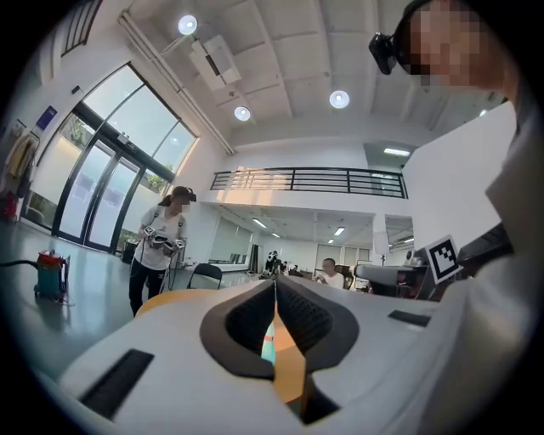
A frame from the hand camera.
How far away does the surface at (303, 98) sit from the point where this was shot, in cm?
approximately 336 cm

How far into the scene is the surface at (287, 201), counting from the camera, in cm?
approximately 307 cm

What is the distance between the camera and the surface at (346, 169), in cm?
approximately 303 cm

